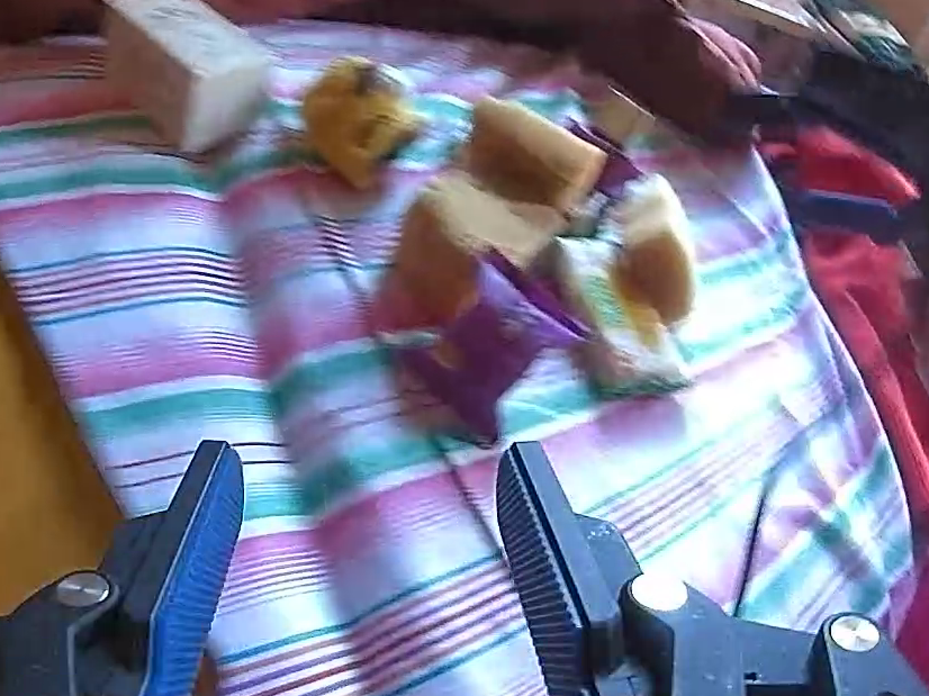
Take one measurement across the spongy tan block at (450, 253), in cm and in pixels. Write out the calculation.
Actual size: about 6.5 cm
Endpoints: (411, 293), (505, 199)
Size in pixels = sqrt((505 - 411)^2 + (293 - 199)^2) = 133 px
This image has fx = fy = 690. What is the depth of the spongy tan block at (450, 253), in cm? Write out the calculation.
Distance = focal length * actual size / size in pixels = 690 * 6.5 / 133 = 33.7 cm
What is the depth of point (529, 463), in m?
0.104
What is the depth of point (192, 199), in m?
0.343
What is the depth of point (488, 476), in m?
0.267
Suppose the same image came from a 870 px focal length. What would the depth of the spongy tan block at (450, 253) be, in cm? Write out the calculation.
Distance = focal length * actual size / size in pixels = 870 * 6.5 / 133 = 42.5 cm
